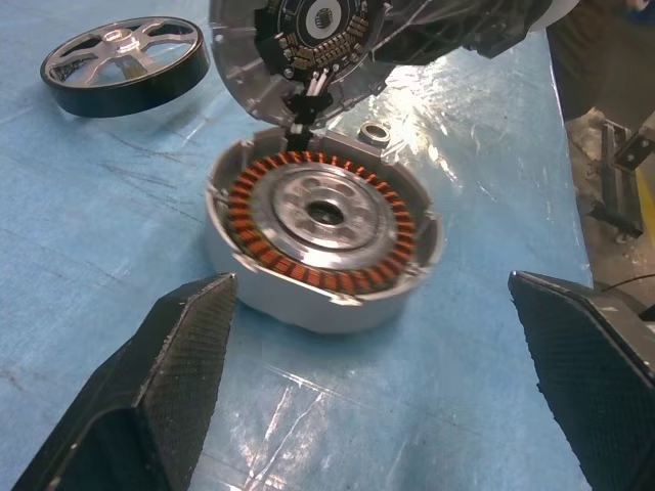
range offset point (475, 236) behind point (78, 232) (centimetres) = 5.3
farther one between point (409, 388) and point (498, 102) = point (498, 102)
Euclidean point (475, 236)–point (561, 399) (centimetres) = 14.0
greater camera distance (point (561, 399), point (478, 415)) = point (478, 415)
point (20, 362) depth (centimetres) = 12.4
